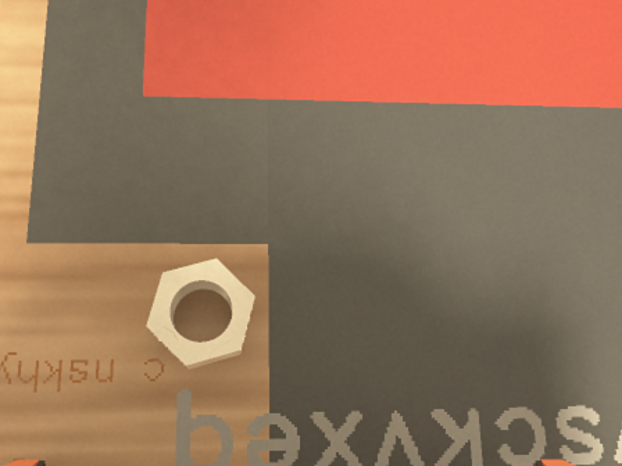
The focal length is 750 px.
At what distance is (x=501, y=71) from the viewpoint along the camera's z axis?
152 mm

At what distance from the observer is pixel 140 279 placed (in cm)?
13.4

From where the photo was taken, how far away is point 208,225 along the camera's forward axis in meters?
0.14

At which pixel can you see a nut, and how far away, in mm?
(188, 285), 128 mm

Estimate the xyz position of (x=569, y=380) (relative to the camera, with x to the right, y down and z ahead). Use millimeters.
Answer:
(47, 27, 138)

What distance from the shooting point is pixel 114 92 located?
0.14 meters

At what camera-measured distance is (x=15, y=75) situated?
0.14m

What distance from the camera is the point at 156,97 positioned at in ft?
0.47

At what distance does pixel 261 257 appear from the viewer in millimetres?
138

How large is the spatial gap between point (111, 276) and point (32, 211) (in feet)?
0.06

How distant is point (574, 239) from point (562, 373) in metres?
0.03

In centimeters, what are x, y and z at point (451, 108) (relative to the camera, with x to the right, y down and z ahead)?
(2.8, -2.5, 14.9)

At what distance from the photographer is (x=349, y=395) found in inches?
5.23
